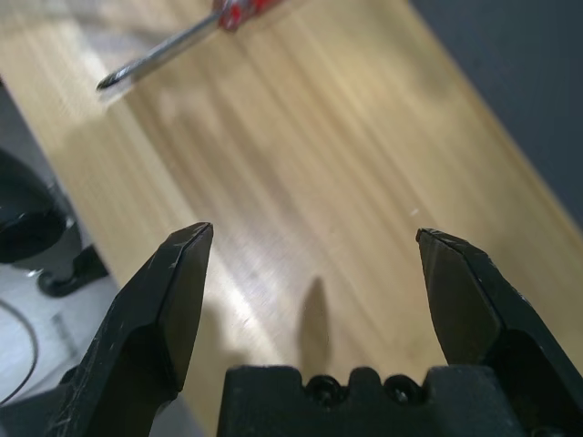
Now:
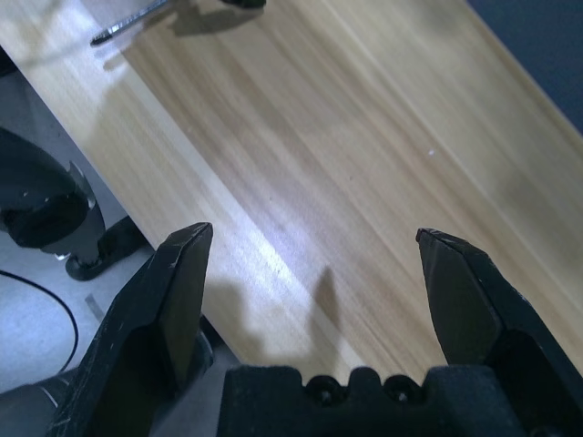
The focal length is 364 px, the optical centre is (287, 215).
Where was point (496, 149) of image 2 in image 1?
[479, 214]
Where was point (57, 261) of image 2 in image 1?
[26, 278]
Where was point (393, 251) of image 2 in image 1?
[367, 310]
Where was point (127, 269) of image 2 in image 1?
[101, 290]
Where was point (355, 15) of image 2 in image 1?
[351, 70]
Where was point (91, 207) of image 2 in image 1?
[69, 226]
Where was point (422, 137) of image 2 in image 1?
[406, 195]
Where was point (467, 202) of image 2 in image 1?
hidden
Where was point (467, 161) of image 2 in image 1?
[450, 224]
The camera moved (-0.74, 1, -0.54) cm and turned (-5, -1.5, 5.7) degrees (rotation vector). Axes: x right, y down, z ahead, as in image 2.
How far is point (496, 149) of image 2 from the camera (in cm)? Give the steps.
Same point in image 1: (479, 214)
Lens distortion: small
Without the rotation = (479, 214) rotated by (5, 1.5, -5.7) degrees = (490, 162)
Parallax in y = 162 - 149 = 13 px
Pixels from centre = 162 - 215 = -53 px
Depth = (focal length × move down - pixels from centre × move ahead) / parallax = (364 × 1 - (-53) × (-0.54)) / 13 = (364 - 28.62) / 13 = 335.38 / 13 = 25.8 cm
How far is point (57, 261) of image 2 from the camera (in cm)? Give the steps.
Same point in image 1: (26, 278)
Lens distortion: small
Without the rotation = (26, 278) rotated by (5, 1.5, -5.7) degrees = (49, 269)
Parallax in x = 49 - 57 = -8 px, too small to triangulate
Estimated depth ≈ 72.2 cm
